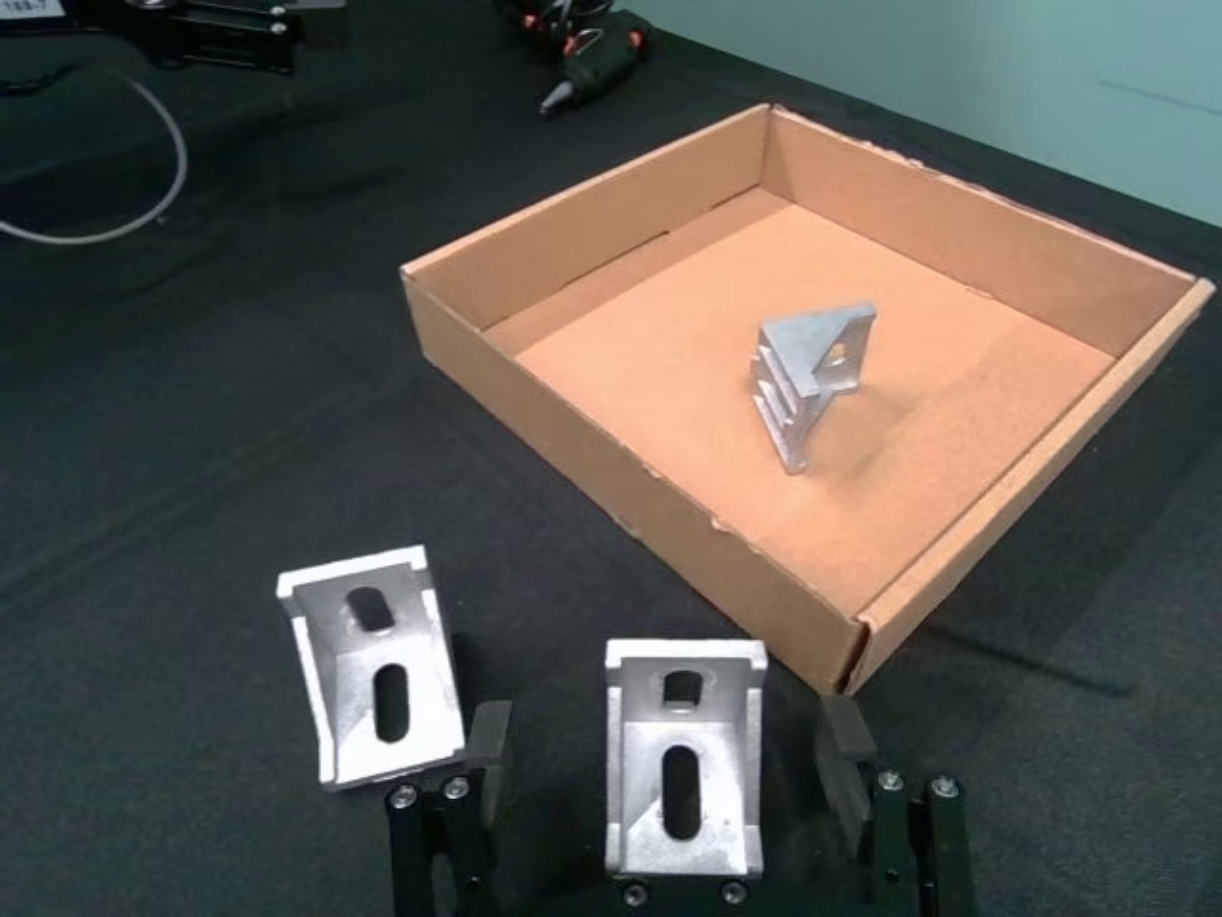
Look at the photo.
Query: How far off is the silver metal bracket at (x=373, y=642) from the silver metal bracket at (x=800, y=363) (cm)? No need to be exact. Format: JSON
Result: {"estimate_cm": 15}
